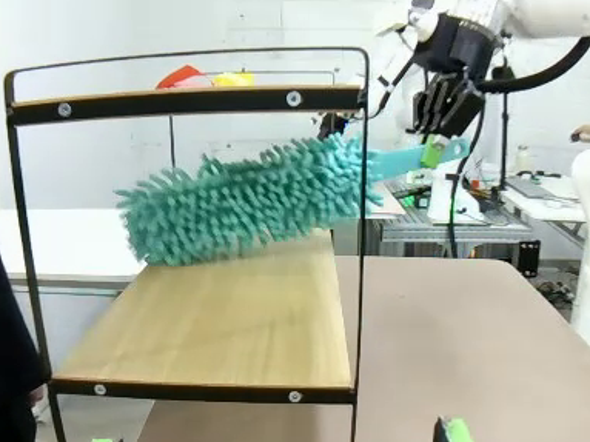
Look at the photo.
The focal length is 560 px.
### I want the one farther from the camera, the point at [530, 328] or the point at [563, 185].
the point at [563, 185]

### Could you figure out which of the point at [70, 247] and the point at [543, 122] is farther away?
the point at [543, 122]

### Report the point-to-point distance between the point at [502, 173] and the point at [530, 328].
about 1.8 metres

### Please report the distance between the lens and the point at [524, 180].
about 2.7 metres

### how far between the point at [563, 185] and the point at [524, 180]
about 0.2 metres

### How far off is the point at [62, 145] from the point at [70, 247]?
about 1.3 metres

